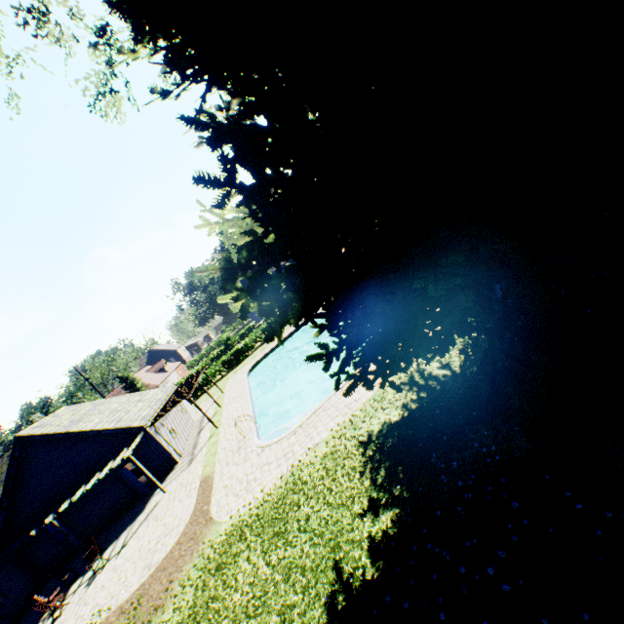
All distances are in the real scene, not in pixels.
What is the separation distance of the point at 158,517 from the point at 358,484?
12.7 metres

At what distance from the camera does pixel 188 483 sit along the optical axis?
1672 centimetres

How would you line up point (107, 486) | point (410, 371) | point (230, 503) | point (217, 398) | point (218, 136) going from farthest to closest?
point (217, 398) → point (107, 486) → point (230, 503) → point (410, 371) → point (218, 136)

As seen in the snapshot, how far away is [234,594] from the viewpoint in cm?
809

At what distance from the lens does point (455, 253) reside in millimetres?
4664

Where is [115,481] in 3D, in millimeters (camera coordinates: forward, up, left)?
(20078, -10886, 12643)

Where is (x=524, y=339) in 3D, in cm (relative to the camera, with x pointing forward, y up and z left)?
(567, -50, -385)

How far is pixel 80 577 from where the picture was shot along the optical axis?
51.6ft

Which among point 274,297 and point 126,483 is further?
point 126,483

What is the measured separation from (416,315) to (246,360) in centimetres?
3374

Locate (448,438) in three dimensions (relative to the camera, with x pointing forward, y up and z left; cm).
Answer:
(771, -312, -336)

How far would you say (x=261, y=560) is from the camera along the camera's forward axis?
844 cm

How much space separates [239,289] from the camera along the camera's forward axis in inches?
261

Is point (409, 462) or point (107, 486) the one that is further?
point (107, 486)

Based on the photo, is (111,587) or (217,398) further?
(217,398)

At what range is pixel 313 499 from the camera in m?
9.12

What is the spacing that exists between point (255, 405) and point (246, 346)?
18.2 m

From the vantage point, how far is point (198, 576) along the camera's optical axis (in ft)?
31.5

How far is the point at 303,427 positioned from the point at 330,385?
8078 millimetres

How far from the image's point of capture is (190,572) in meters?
10.1

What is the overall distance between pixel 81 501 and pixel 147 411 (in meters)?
6.13

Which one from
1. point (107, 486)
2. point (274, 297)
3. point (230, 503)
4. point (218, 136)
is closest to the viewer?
point (218, 136)

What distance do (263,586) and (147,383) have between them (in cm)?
5808
